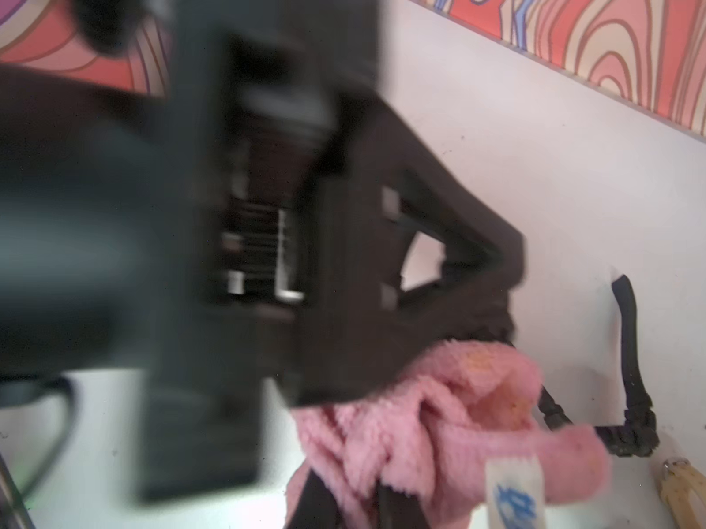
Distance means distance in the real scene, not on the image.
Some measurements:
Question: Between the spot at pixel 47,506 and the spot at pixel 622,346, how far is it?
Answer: About 19 in

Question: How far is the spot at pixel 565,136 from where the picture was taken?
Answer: About 14 in

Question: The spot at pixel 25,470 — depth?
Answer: About 10 in

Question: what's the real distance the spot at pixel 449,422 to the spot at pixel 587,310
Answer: About 11 in

